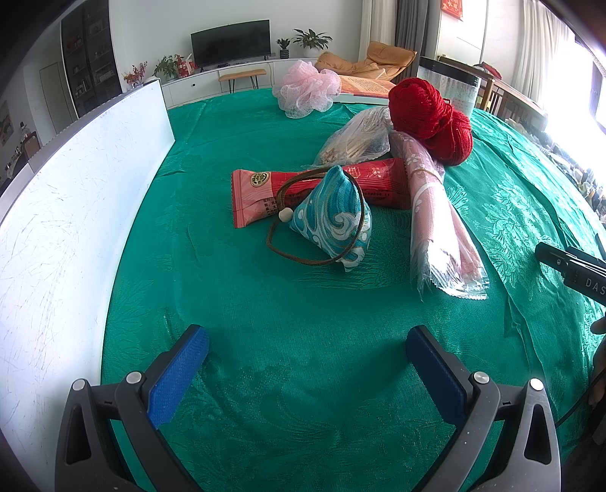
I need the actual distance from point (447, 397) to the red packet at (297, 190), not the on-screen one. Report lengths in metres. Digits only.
0.136
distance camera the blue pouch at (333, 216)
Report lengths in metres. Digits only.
0.118
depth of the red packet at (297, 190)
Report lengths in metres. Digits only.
0.142
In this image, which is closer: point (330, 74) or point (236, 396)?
point (236, 396)
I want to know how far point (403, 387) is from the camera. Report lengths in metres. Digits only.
0.094
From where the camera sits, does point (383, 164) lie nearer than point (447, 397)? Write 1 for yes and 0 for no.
0
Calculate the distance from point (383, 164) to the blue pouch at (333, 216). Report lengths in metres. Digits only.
0.080
